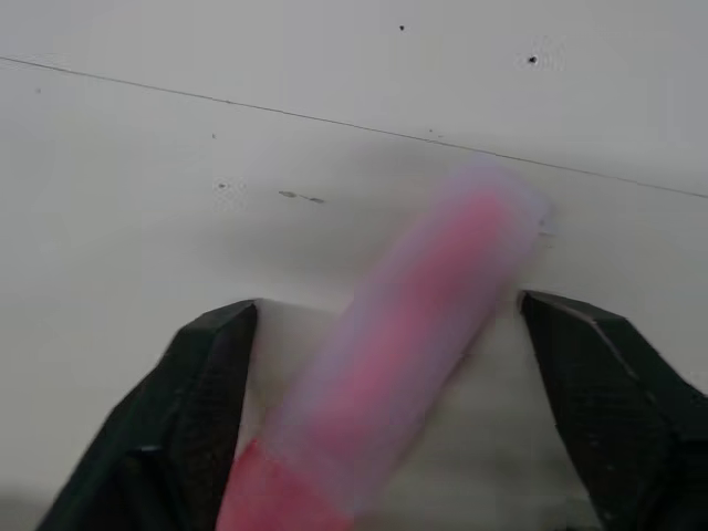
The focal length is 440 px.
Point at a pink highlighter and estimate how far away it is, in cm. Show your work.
Position in the image: (330, 445)
Endpoints: (334, 329), (433, 400)
Span in the image = √((433 - 334)² + (400 - 329)²) = 122 px
Physical span ≈ 2.7 cm
Depth = focal length × physical span / span in the image = 440 × 2.7 / 122 = 9.7 cm
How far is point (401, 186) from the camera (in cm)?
11.4
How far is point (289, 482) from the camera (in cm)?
9.0
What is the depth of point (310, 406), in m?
0.096
